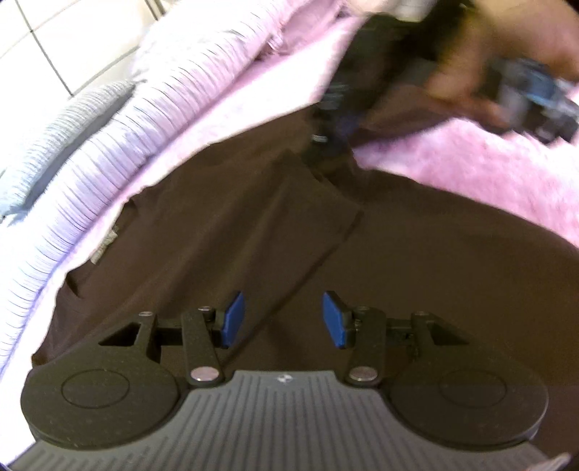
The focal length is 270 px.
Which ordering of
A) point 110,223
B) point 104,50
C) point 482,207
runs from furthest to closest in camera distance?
point 104,50
point 110,223
point 482,207

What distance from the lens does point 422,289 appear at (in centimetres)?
16.0

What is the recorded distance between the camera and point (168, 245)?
266 mm

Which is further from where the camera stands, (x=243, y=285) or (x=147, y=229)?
(x=147, y=229)

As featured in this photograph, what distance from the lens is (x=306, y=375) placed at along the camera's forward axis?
0.063 meters

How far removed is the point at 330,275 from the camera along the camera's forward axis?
188mm

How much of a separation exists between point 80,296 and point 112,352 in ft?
1.020

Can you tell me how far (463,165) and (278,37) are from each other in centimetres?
53.5

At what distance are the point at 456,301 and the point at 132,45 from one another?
202.5 centimetres

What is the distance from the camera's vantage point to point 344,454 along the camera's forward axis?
3.7 centimetres

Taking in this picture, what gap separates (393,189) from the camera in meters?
0.214

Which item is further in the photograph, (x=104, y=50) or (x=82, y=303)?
(x=104, y=50)

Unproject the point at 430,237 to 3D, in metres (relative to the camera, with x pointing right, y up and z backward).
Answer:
(0.103, 0.000, -0.179)

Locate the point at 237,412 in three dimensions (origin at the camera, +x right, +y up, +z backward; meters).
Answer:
(-0.011, -0.038, -0.049)

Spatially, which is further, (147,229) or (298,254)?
(147,229)

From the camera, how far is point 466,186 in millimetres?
199

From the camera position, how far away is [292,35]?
0.536 m

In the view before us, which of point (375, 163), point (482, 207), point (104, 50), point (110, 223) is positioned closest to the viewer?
point (482, 207)

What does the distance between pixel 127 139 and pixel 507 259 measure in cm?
50.8

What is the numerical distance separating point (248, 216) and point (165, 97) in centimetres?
32.6

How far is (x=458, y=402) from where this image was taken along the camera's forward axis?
4.5 cm

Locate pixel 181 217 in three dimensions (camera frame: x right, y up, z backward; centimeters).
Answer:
(-12.2, 2.2, -28.3)

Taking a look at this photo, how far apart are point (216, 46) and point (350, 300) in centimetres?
51.3
